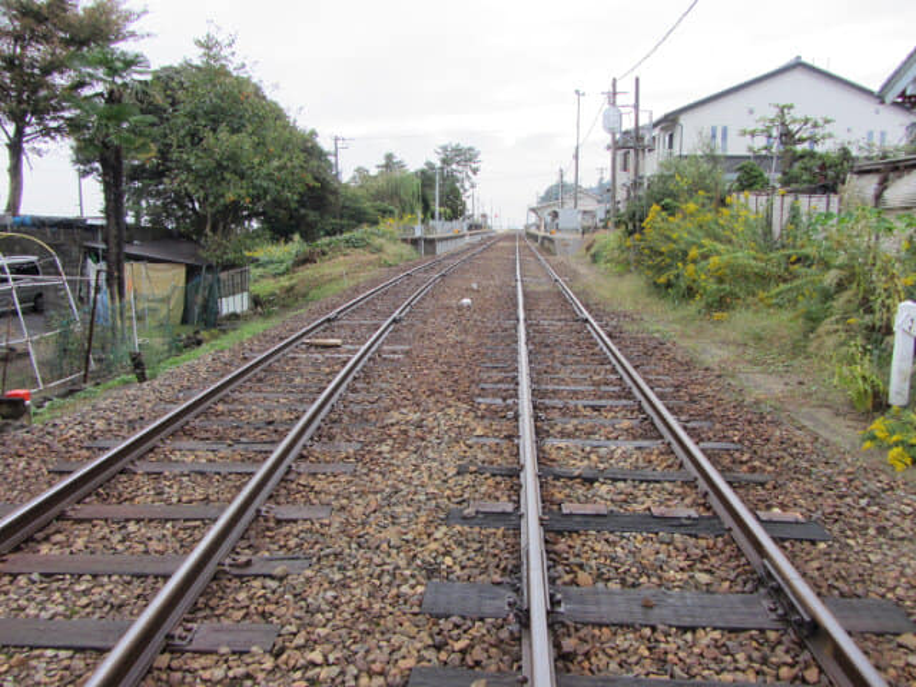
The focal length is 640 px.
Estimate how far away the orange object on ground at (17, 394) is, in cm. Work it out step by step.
Edge pixels: (4, 393), (31, 397)
Actual size ~ 24.6 cm
Size in the image = sqrt((31 - 4)**2 + (397 - 393)**2) = 27 px
Distance from the camera = focal length * actual size / size in the image = 640 * 24.6 / 27 = 583.1 cm
